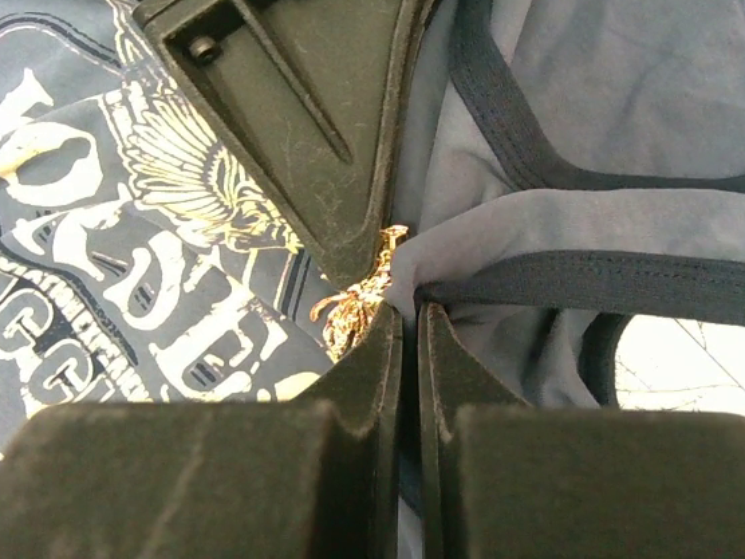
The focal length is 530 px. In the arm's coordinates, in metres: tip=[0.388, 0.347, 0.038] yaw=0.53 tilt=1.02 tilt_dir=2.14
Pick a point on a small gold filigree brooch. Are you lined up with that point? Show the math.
Small gold filigree brooch: pixel (346, 313)
Going straight down, the gripper lands at: (417, 312)
Gap right in the image ≈ -0.019 m
Gap up in the image ≈ -0.001 m
Image right, in the arm's axes = (cos(yaw), sin(yaw)) = (cos(0.53), sin(0.53)) = (0.863, 0.506)
Image up, in the arm's axes = (-sin(yaw), cos(yaw)) = (-0.506, 0.863)
Move = gap right × image right + gap up × image up = -0.019 × (0.863, 0.506) + (-0.001) × (-0.506, 0.863) = (-0.016, -0.010) m
Target = tip + move = (0.388, 0.347) + (-0.016, -0.010) = (0.372, 0.337) m
Distance to move = √((-0.016)² + (-0.010)²) = 0.019 m
Lined up (within 0.02 m)? 0.019 < 0.02, so yes
